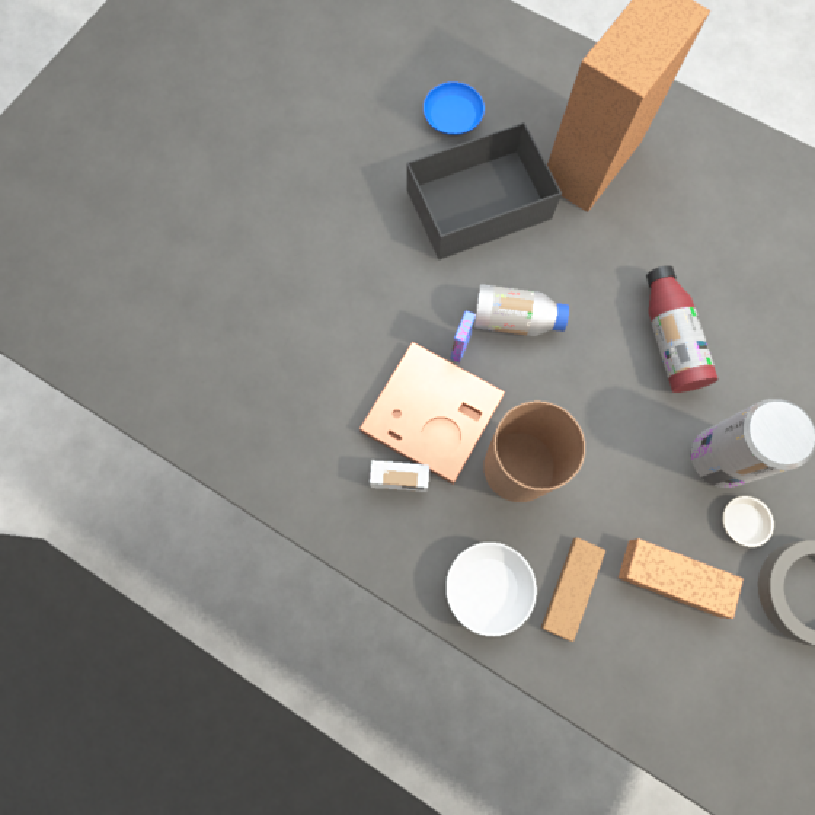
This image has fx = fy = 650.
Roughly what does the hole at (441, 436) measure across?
4 centimeters

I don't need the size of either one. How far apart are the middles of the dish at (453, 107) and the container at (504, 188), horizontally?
13 centimeters

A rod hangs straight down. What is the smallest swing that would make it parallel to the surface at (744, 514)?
90 degrees

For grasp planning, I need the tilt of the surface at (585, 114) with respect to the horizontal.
90 degrees

